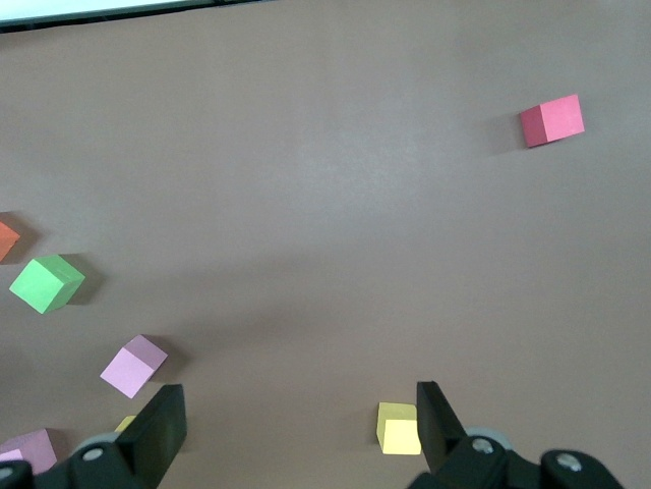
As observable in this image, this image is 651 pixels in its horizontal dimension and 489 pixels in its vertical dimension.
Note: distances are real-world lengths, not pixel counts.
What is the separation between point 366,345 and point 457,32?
21.35 inches

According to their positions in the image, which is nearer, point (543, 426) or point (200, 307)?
point (200, 307)

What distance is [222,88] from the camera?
630mm

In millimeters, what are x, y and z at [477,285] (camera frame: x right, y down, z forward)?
(258, 69, 677)

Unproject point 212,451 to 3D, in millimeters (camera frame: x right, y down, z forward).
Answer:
(-202, 358, 681)

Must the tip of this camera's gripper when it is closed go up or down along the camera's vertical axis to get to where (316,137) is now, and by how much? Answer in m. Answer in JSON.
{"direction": "up", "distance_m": 0.238}

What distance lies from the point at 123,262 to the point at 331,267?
13.52 inches

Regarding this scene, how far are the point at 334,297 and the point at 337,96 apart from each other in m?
0.333

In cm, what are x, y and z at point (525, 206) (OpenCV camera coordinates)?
(33.7, -6.8, 66.8)

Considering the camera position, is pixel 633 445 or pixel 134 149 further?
pixel 633 445

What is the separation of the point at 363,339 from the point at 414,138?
0.350 meters

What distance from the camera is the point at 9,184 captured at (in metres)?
0.627

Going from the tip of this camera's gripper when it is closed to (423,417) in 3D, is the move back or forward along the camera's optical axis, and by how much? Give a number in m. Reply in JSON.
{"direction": "back", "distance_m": 0.023}

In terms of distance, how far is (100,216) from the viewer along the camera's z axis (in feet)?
2.094

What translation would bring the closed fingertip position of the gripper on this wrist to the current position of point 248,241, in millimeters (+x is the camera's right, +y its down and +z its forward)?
(-120, -66, 489)

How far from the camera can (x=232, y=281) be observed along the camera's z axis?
0.657 m

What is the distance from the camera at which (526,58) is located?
646mm

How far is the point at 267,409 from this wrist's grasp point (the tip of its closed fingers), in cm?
56.9

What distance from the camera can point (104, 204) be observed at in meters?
0.637

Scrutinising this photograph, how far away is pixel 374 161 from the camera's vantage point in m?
0.651

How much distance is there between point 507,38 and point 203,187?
21.88 inches

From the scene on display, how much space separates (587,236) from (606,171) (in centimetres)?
11.5

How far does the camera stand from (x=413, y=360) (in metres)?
0.684

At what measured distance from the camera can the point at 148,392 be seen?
0.668 metres

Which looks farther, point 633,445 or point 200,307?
point 633,445
